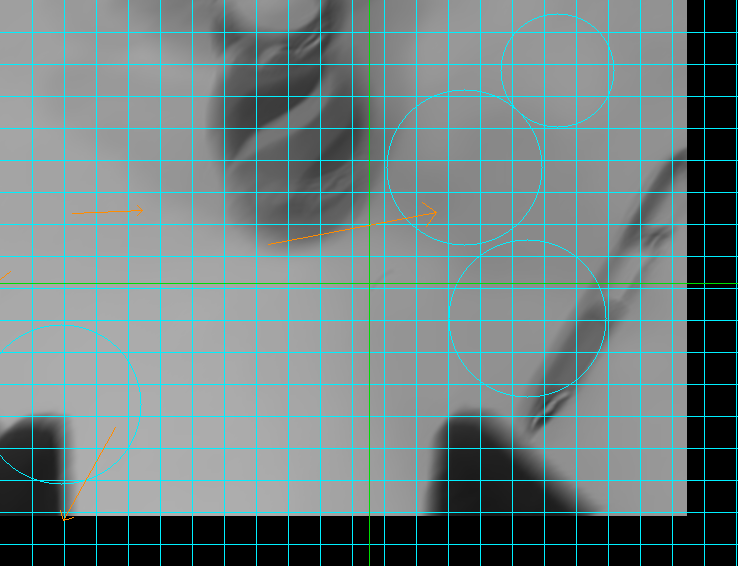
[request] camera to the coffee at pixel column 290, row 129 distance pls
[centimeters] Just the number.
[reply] 34.4
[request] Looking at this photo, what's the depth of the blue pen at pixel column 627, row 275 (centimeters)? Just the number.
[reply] 42.1
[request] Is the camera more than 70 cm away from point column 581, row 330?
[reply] No
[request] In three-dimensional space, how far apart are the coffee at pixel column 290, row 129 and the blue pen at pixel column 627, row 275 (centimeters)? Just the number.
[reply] 15.8
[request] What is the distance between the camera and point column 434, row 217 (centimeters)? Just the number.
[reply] 44.0
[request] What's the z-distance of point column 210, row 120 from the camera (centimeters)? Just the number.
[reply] 45.6
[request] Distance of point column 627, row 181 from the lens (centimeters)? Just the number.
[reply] 44.5
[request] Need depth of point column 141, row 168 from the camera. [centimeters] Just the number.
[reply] 44.8
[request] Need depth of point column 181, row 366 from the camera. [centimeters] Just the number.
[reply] 41.8
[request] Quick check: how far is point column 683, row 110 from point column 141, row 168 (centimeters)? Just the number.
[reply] 23.3
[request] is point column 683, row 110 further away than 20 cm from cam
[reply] Yes
